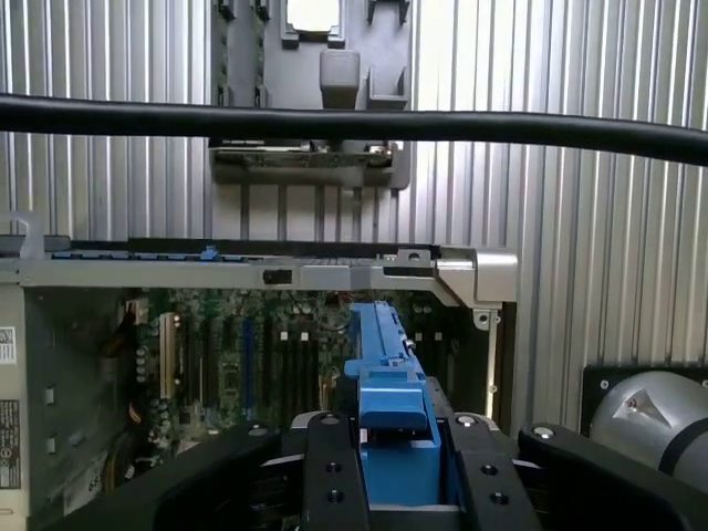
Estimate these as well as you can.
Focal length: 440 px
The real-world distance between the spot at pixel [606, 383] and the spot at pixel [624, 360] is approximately 3.4 cm.
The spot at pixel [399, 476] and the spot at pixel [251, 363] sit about 36.7 cm from each other.
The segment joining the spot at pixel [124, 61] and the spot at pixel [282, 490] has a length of 48.4 cm.
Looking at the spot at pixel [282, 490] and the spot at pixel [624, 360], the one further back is the spot at pixel [624, 360].
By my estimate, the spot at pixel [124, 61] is 44.1 cm from the camera.
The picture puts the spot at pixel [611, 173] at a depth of 47.2 cm.
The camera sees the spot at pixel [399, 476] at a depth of 10.7 cm.
